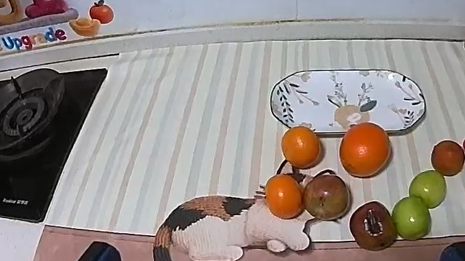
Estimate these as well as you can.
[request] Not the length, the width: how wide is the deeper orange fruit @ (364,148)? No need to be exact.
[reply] 8 cm
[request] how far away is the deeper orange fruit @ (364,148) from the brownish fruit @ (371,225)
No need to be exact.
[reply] 13 cm
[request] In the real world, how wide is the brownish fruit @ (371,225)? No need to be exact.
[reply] 6 cm
